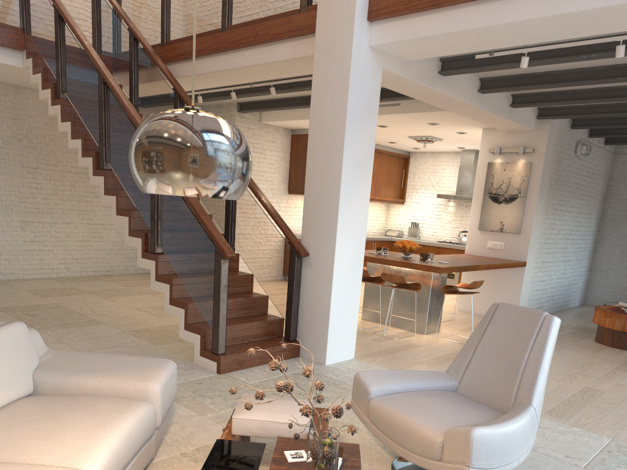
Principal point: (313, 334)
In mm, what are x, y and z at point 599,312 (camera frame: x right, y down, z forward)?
(3772, -291, 7049)

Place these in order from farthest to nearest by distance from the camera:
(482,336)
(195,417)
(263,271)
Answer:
(263,271), (195,417), (482,336)

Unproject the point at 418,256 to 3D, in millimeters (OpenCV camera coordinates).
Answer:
(1450, -1082, 7371)

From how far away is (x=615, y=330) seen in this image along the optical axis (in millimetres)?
6849

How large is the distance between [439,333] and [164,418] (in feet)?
15.1

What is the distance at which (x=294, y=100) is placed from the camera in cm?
808

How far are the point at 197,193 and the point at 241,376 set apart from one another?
134 inches

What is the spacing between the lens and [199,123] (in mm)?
1285

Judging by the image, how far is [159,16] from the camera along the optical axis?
6.64 meters

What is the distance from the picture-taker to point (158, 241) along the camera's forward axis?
201 inches

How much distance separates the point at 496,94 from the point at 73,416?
615 centimetres

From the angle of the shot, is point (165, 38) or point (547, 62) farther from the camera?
point (165, 38)

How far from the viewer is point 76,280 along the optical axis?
8701 millimetres

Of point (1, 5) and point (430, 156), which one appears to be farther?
point (430, 156)

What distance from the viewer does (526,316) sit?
10.4 ft

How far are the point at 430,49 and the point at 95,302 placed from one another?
513cm

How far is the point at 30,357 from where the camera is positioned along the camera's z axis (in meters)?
2.93

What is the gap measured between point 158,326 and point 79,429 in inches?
152

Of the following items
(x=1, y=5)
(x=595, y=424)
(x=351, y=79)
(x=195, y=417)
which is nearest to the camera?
(x=195, y=417)

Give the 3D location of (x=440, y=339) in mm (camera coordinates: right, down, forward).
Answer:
(1573, 61, 6608)

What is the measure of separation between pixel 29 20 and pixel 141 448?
623cm

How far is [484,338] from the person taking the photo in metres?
3.33

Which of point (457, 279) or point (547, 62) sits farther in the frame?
point (457, 279)
